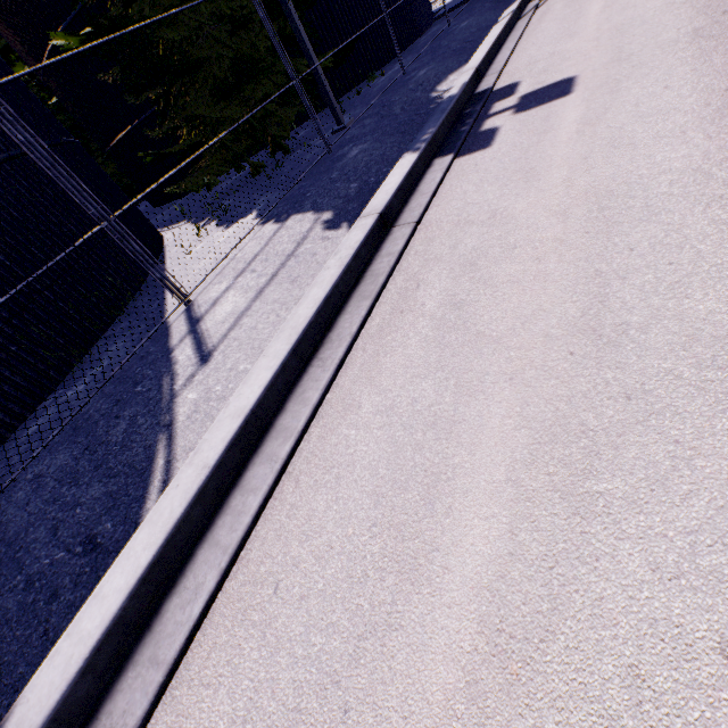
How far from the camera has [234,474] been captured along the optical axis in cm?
275

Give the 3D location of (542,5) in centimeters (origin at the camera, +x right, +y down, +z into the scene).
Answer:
(455, -917, 930)

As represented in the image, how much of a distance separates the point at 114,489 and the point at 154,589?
1.76m

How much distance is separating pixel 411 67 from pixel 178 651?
14.6 meters

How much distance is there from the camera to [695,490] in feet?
4.98

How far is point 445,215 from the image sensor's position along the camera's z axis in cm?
413

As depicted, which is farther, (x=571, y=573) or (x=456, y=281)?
(x=456, y=281)

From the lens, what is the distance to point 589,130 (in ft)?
12.9

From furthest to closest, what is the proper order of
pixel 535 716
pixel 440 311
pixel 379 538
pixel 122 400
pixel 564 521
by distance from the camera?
pixel 122 400 → pixel 440 311 → pixel 379 538 → pixel 564 521 → pixel 535 716

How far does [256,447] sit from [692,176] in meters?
3.91

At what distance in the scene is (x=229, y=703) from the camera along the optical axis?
1.79 meters

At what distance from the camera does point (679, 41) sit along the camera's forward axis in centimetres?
435

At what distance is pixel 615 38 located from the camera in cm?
539

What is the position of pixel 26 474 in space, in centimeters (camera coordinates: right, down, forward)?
(-403, 133, 435)

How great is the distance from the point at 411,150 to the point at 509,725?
5.96 m

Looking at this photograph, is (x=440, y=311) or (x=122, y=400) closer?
(x=440, y=311)

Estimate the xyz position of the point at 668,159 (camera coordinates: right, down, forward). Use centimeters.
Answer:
(251, -169, 300)

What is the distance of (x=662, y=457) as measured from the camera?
5.40 ft

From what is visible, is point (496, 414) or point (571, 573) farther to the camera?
point (496, 414)

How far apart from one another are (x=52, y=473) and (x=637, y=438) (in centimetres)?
544

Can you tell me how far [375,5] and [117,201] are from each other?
12580 mm

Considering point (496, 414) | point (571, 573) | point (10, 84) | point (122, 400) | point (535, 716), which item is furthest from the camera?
point (10, 84)

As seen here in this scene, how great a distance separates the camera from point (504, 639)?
4.85 feet
